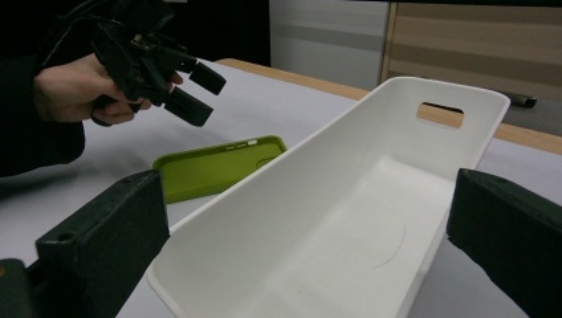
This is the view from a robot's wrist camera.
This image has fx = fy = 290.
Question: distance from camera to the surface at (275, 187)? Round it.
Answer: ~18 cm.

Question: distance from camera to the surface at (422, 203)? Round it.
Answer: ~27 cm.

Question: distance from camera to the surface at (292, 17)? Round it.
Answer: ~170 cm.

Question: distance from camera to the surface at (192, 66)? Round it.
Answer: ~34 cm.

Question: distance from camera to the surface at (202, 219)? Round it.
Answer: ~14 cm.

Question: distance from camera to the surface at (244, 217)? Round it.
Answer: ~17 cm.

